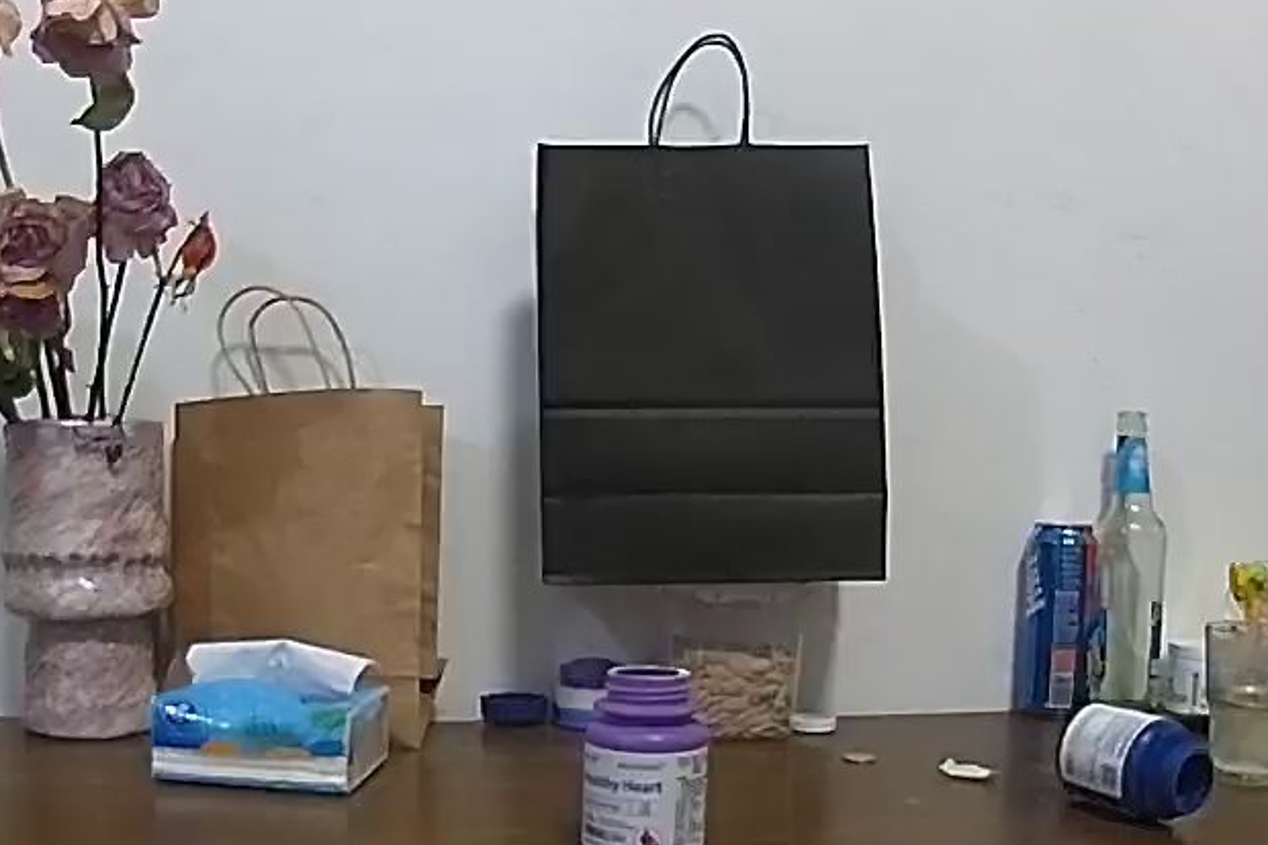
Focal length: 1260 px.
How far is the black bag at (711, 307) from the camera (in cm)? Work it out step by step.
Actual span ≈ 24.9 cm
Endpoints: (539, 311), (879, 305)
Span in pixels = √((879 - 539)² + (311 - 305)²) = 340 px
Distance from the camera = focal length · actual span / span in pixels = 1260 · 24.9 / 340 = 92.3 cm
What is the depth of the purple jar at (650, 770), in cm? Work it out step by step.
Actual span ≈ 6.3 cm
Endpoints: (581, 767), (706, 774)
Span in pixels = √((706 - 581)² + (774 - 767)²) = 125 px
Distance from the camera = focal length · actual span / span in pixels = 1260 · 6.3 / 125 = 63.5 cm
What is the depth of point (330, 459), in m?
0.940
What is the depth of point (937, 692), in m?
1.043
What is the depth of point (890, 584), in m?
1.032
